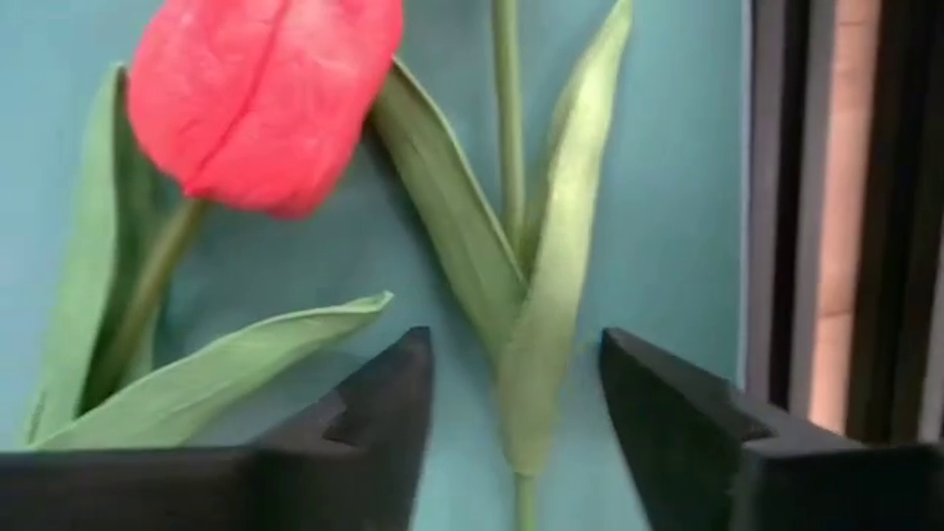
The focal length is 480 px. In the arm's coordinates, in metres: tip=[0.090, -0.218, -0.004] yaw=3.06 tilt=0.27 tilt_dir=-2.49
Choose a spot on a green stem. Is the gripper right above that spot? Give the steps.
Green stem: at (525, 491)
Spot straight below the gripper: (527, 346)
Gap right in the picture ≈ 0.001 m
Gap up in the picture ≈ -0.040 m
Picture right, in the arm's axes = (cos(yaw), sin(yaw)) = (cos(3.06), sin(3.06)) = (-0.997, 0.082)
Picture up, in the arm's axes = (-sin(yaw), cos(yaw)) = (-0.082, -0.997)
Move = gap right · picture right + gap up · picture up = 0.001 · (-0.997, 0.082) + (-0.040) · (-0.082, -0.997) = (0.002, 0.040) m
New position = tip + move = (0.090, -0.218) + (0.002, 0.040) = (0.092, -0.178) m
Distance to move = √(0.002² + 0.040²) = 0.040 m
Lined up (within 0.02 m)? 0.040 ≥ 0.02, so no
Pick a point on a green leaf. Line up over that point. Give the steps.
Green leaf: at (152, 415)
Spot straight below the gripper: (527, 346)
Gap right in the picture ≈ -0.073 m
Gap up in the picture ≈ -0.004 m
Picture right, in the arm's axes = (cos(yaw), sin(yaw)) = (cos(3.06), sin(3.06)) = (-0.997, 0.082)
Picture up, in the arm's axes = (-sin(yaw), cos(yaw)) = (-0.082, -0.997)
Move = gap right · picture right + gap up · picture up = -0.073 · (-0.997, 0.082) + (-0.004) · (-0.082, -0.997) = (0.073, -0.002) m
New position = tip + move = (0.090, -0.218) + (0.073, -0.002) = (0.163, -0.220) m
Distance to move = √(0.073² + (-0.002)²) = 0.073 m
Lined up already (within 0.02 m)? 0.073 ≥ 0.02, so no
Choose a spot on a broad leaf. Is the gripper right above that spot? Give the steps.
Broad leaf: at (469, 244)
Spot straight below the gripper: (527, 346)
Gap right in the picture ≈ -0.014 m
Gap up in the picture ≈ 0.024 m
Picture right, in the arm's axes = (cos(yaw), sin(yaw)) = (cos(3.06), sin(3.06)) = (-0.997, 0.082)
Picture up, in the arm's axes = (-sin(yaw), cos(yaw)) = (-0.082, -0.997)
Move = gap right · picture right + gap up · picture up = -0.014 · (-0.997, 0.082) + 0.024 · (-0.082, -0.997) = (0.012, -0.025) m
New position = tip + move = (0.090, -0.218) + (0.012, -0.025) = (0.102, -0.243) m
Distance to move = √(0.012² + (-0.025)²) = 0.028 m
Lined up (within 0.02 m)? 0.028 ≥ 0.02, so no
